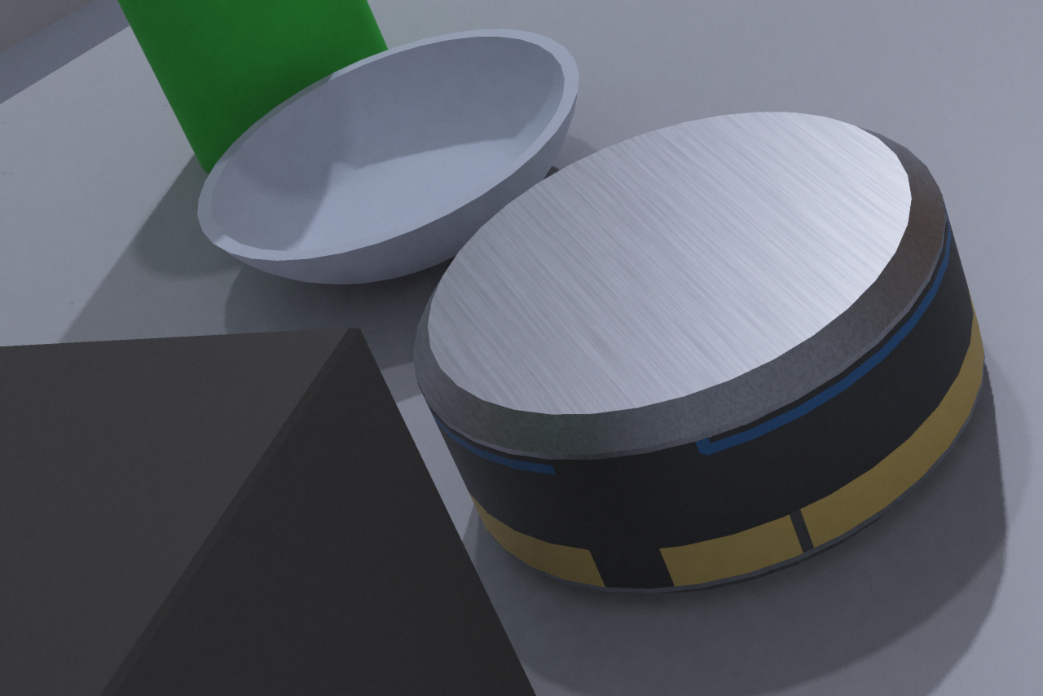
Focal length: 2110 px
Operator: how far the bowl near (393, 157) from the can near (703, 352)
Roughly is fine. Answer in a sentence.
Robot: The distance is about 166 millimetres.
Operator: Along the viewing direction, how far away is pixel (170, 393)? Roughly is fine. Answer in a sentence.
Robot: It's 251 millimetres away.
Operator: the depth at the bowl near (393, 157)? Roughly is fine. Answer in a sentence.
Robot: I'd say 449 millimetres.
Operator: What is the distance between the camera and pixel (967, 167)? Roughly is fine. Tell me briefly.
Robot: Looks like 378 millimetres.
